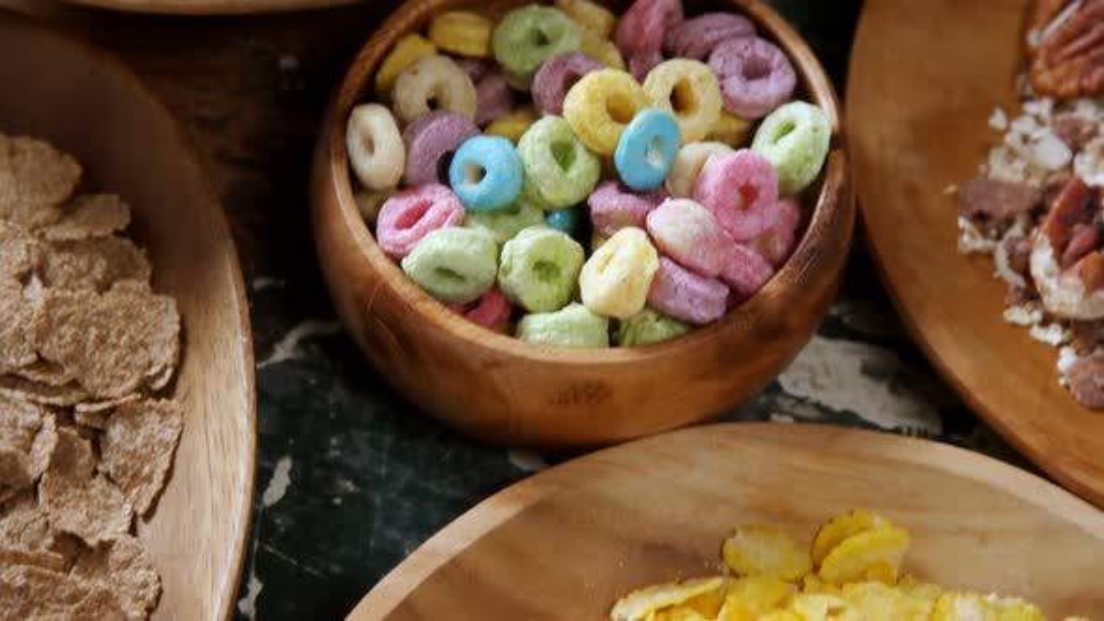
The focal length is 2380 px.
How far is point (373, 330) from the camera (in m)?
0.400
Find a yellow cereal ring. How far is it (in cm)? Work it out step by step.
Position in the image: (620, 274)
Edge pixels: (597, 313), (642, 231)
Apparent size = sqrt((642 - 597)**2 + (313 - 231)**2) = 94 px
True size ~ 1.5 cm
Depth = focal length * true size / apparent size = 2380 * 1.5 / 94 = 38.0 cm
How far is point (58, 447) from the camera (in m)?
0.389
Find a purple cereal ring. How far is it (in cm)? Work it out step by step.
Position in the image: (706, 34)
Edge pixels: (665, 45), (751, 23)
Apparent size = sqrt((751 - 665)**2 + (45 - 23)**2) = 89 px
True size ~ 1.6 cm
Depth = focal length * true size / apparent size = 2380 * 1.6 / 89 = 42.8 cm
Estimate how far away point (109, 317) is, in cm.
40.0
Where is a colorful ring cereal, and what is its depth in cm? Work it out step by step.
Position in the image: (453, 264)
Edge pixels: (403, 266), (496, 262)
Apparent size = sqrt((496 - 403)**2 + (266 - 262)**2) = 93 px
True size ~ 1.5 cm
Depth = focal length * true size / apparent size = 2380 * 1.5 / 93 = 38.4 cm
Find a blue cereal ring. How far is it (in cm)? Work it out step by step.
Position in the image: (648, 150)
Edge pixels: (633, 187), (663, 111)
Apparent size = sqrt((663 - 633)**2 + (187 - 111)**2) = 82 px
True size ~ 1.4 cm
Depth = focal length * true size / apparent size = 2380 * 1.4 / 82 = 40.6 cm
